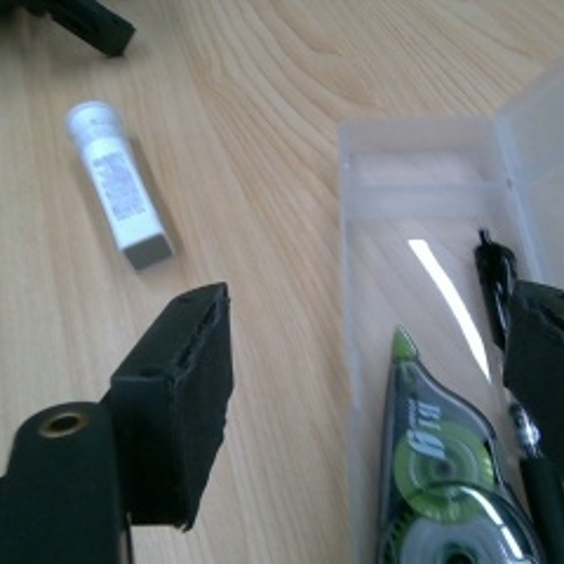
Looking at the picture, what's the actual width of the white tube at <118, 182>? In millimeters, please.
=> Approximately 20 mm
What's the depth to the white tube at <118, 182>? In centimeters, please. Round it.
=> Approximately 22 cm
